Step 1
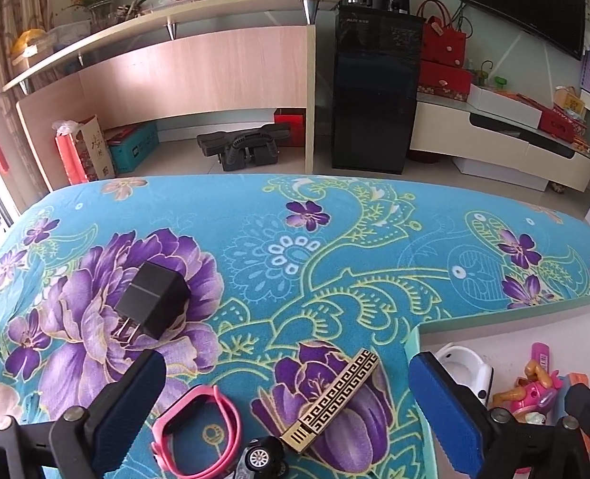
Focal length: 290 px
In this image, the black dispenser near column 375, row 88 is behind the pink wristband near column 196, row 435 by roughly 85.4 cm.
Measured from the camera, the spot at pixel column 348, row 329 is 20.4 cm away.
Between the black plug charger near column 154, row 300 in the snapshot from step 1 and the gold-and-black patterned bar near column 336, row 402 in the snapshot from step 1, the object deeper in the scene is the black plug charger.
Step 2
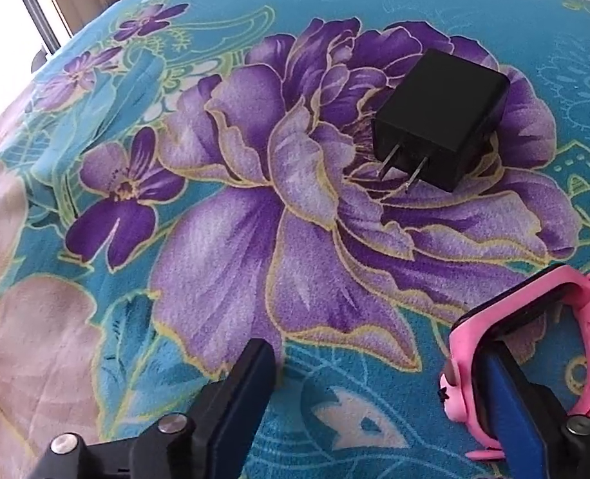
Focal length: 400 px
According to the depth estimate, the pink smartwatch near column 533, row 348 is 10.7 cm from the camera.
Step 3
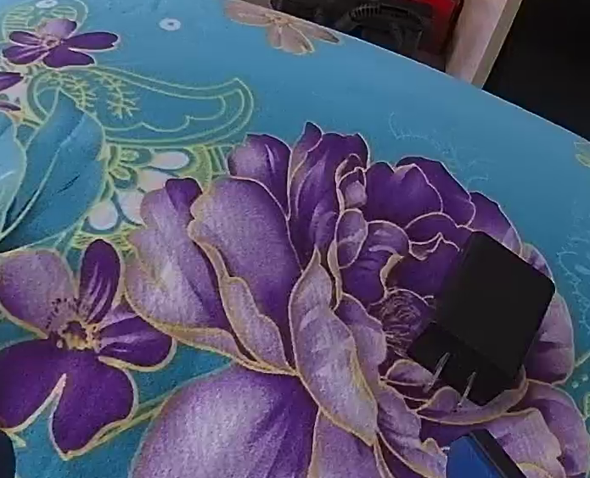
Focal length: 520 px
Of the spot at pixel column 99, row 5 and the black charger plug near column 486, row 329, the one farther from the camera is the spot at pixel column 99, row 5.
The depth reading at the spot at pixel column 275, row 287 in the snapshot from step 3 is 18.7 cm.
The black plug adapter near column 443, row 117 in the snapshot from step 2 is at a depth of 13.4 cm.
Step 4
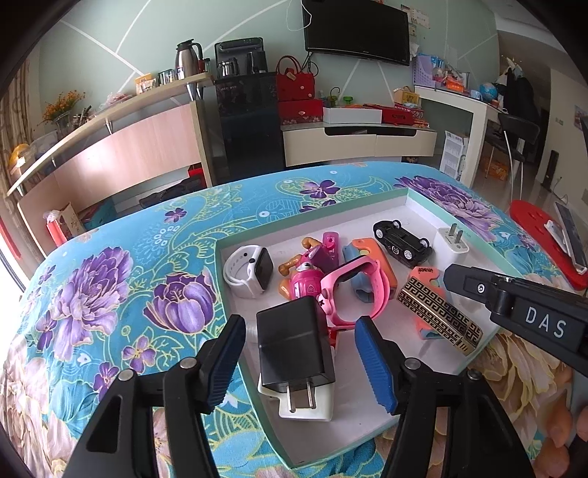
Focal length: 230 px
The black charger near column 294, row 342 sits 12.0 cm from the camera.
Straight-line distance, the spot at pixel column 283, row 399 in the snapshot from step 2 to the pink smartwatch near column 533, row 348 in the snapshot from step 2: 8.2 cm.
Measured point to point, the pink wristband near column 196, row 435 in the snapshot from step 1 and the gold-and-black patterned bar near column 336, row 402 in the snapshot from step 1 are 9.0 cm apart.
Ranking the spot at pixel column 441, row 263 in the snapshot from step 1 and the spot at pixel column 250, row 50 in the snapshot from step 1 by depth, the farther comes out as the spot at pixel column 250, row 50 in the snapshot from step 1.
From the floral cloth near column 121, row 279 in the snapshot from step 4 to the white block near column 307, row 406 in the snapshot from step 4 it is 28.5 cm.
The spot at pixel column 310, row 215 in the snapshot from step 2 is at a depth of 14.9 cm.
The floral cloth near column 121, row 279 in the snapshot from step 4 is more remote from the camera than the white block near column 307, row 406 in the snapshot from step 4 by 12.5 cm.
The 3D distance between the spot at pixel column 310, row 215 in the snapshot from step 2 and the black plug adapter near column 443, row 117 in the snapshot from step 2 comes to 6.2 cm.
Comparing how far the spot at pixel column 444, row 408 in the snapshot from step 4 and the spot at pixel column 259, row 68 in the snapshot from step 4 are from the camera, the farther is the spot at pixel column 259, row 68 in the snapshot from step 4.
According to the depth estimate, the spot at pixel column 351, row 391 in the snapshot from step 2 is 11.4 cm from the camera.
